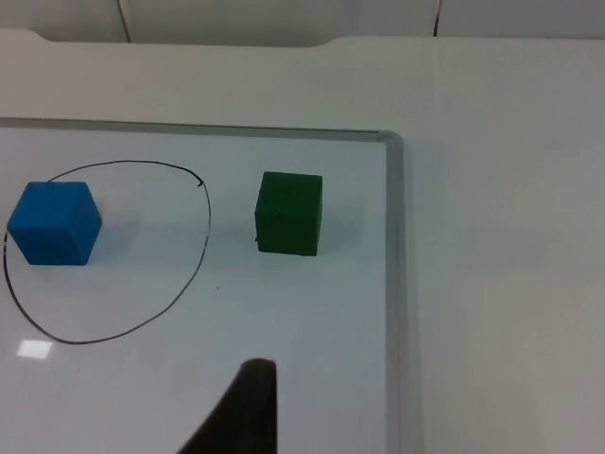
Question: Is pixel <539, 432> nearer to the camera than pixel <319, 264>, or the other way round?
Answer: pixel <539, 432>

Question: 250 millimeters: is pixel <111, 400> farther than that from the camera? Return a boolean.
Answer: True

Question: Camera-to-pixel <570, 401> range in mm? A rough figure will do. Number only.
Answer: 397

